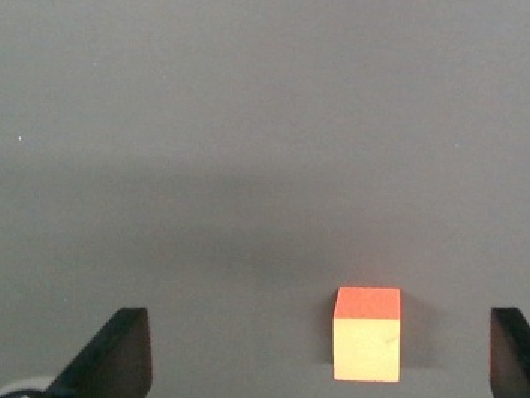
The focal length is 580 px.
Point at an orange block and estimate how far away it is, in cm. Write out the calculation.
Pixel: (367, 311)
Edge pixels: (367, 288), (367, 380)
Size in the image = 380 − 288 = 92 px
Physical size ≈ 8.4 cm
Depth = focal length × physical size / size in the image = 580 × 8.4 / 92 = 53.0 cm
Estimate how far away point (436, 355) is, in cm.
58.8
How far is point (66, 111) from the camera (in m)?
0.566
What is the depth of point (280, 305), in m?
0.590
